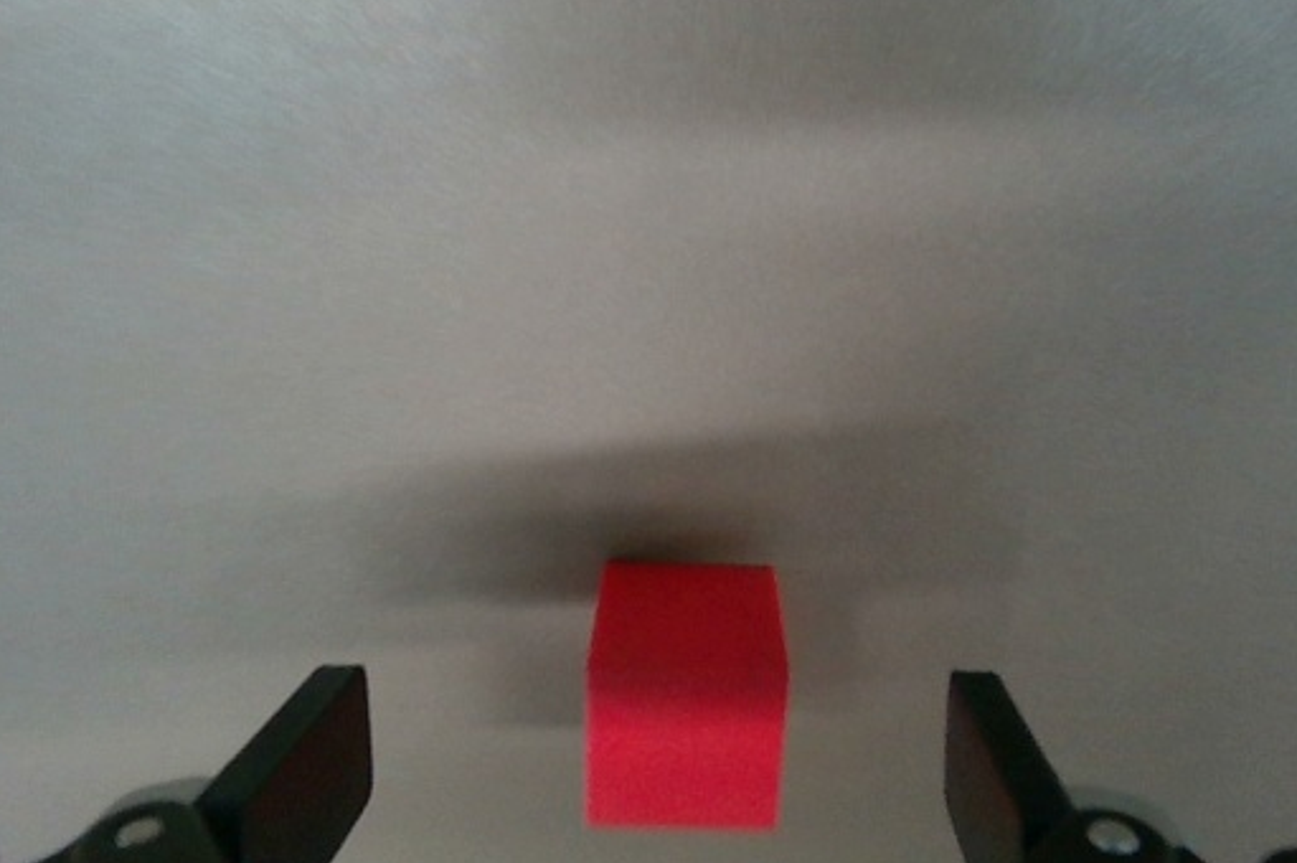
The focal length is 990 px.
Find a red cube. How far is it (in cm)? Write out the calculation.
Pixel: (689, 651)
Opposite edges: (685, 825), (689, 563)
Span in the image = √((689 − 685)² + (825 − 563)²) = 262 px
Physical span ≈ 4.5 cm
Depth = focal length × physical span ÷ span in the image = 990 × 4.5 ÷ 262 = 17.0 cm
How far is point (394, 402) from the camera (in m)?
0.175
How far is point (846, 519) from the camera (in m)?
0.185
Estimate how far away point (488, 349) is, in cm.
17.2
